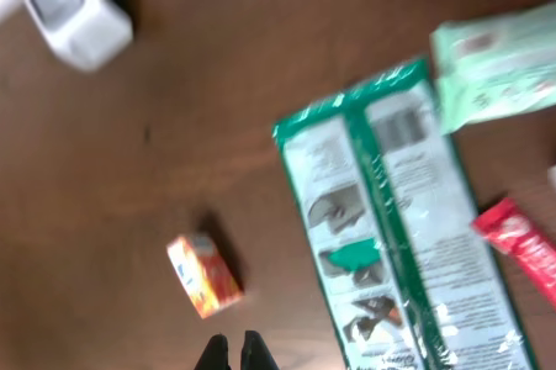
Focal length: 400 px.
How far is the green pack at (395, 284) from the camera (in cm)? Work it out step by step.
Actual span ≈ 13.7 cm
Endpoints: (329, 310), (488, 250)
Span in pixels = √((488 − 329)² + (310 − 250)²) = 170 px
Depth = focal length × actual span / span in pixels = 400 × 13.7 / 170 = 32.2 cm
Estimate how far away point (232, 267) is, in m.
0.41
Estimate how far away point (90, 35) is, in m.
0.45
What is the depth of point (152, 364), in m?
0.46
